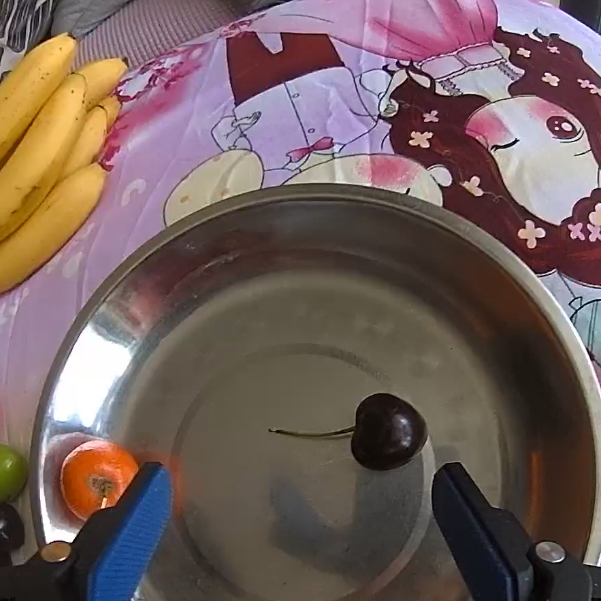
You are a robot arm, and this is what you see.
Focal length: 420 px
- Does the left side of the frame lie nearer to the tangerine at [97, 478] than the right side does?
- yes
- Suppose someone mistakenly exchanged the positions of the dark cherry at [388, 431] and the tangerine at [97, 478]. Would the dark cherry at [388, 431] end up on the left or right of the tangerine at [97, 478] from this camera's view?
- left
